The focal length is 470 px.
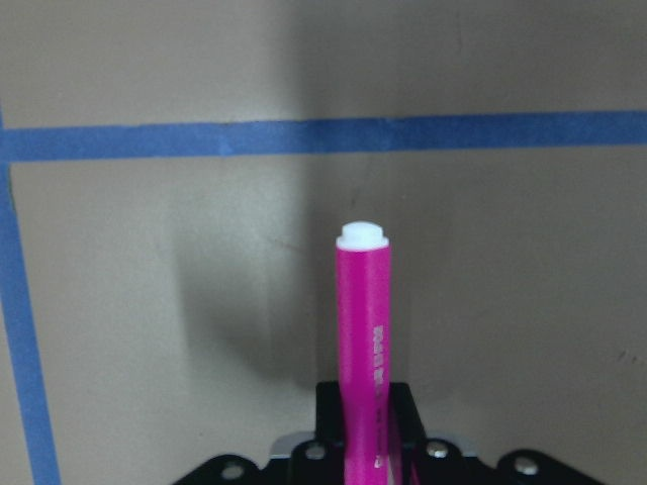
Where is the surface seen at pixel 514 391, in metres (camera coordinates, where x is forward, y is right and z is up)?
(0.156, 0.063, -0.049)

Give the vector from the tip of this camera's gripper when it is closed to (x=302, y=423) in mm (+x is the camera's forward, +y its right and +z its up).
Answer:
(0, -20, -4)

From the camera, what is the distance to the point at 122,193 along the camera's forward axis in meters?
0.145

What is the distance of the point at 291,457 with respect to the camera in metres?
0.114

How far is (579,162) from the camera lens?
0.460 feet

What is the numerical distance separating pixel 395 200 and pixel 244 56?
6.2 cm

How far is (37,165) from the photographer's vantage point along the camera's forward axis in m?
0.143

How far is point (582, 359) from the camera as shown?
0.504 feet

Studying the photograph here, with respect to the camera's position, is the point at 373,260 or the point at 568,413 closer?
the point at 373,260

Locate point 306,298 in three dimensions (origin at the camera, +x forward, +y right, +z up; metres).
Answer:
(0.151, -0.006, -0.017)

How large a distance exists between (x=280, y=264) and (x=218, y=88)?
0.056 metres

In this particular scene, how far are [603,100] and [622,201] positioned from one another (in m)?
0.031

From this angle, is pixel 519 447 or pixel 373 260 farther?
pixel 519 447

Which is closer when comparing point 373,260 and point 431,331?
point 373,260

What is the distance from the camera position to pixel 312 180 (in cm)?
14.3

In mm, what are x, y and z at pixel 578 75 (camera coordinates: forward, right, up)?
(135, 73, 49)

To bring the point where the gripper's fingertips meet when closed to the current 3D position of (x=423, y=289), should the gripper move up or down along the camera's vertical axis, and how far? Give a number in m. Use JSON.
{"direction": "up", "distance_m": 0.043}

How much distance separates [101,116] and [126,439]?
0.109 meters

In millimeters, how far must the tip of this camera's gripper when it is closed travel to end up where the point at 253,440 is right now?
39

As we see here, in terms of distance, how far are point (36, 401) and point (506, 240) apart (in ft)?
0.544

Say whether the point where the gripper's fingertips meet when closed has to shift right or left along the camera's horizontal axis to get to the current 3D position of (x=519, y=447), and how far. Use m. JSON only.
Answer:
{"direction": "right", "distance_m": 0.054}

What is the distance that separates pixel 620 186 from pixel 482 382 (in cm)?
7.5

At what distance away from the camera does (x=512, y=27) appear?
5.21 inches

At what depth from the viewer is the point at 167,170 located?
0.143 m

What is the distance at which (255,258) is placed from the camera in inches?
5.84
